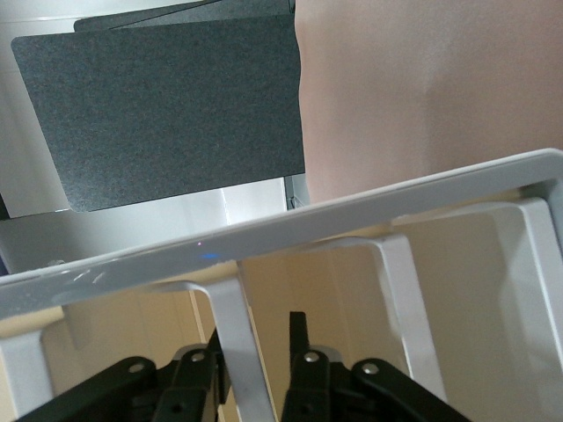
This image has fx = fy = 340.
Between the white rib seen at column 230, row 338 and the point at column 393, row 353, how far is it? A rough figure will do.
That's roughly 3in.

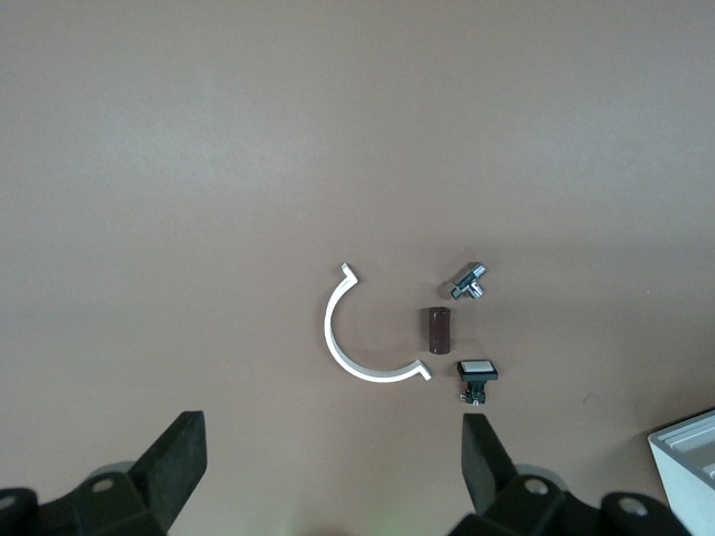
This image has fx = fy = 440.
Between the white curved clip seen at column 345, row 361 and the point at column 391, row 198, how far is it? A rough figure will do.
That's roughly 9in.

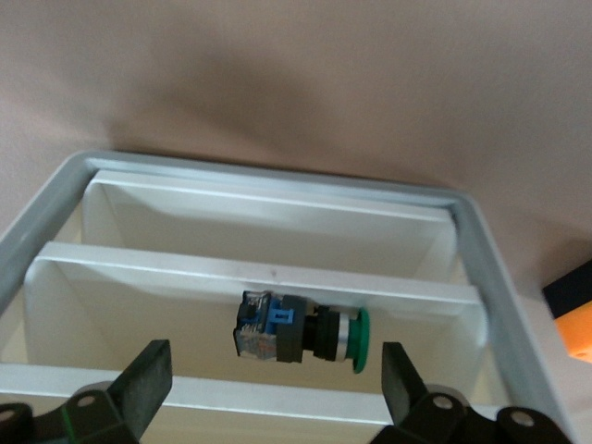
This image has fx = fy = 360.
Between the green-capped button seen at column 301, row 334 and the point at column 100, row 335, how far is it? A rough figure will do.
That's roughly 6in.

